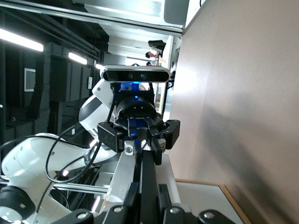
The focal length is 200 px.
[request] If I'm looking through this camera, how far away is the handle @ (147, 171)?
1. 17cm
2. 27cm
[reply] 1. 17cm
